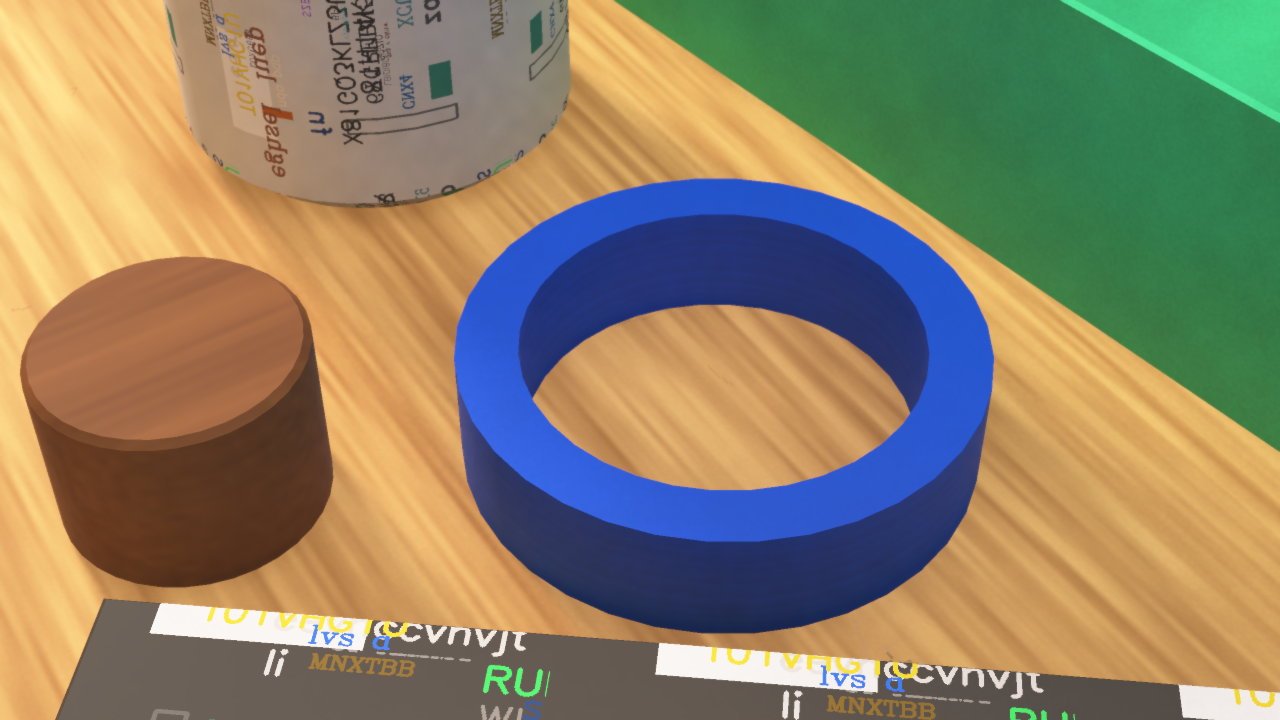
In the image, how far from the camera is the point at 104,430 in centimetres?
32.1

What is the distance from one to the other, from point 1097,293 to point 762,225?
70 millimetres

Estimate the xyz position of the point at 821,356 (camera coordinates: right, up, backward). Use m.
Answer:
(0.037, 0.001, -0.389)

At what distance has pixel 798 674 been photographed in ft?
0.914

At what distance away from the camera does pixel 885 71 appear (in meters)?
0.414

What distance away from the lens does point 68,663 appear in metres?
0.332

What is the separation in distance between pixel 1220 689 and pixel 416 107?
207 mm

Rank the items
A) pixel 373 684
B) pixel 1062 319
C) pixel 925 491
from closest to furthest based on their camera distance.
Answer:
pixel 373 684
pixel 925 491
pixel 1062 319

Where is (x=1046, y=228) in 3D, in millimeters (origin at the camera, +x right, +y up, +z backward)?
(83, 27, -394)

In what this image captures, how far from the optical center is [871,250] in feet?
1.234

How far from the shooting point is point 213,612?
0.942 ft

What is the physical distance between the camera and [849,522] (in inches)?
12.73

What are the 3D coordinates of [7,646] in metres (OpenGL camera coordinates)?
(-0.110, -0.050, -0.335)

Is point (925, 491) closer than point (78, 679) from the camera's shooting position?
No

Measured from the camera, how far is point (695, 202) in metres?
0.388

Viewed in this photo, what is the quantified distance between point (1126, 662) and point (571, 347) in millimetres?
126

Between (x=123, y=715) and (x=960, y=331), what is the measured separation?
168 millimetres

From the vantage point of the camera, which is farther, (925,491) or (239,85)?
(239,85)

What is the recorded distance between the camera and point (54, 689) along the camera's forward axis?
0.328 metres

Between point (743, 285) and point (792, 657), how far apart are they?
13.0 cm

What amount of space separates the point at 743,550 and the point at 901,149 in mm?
132

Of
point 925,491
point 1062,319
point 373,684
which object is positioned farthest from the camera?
point 1062,319
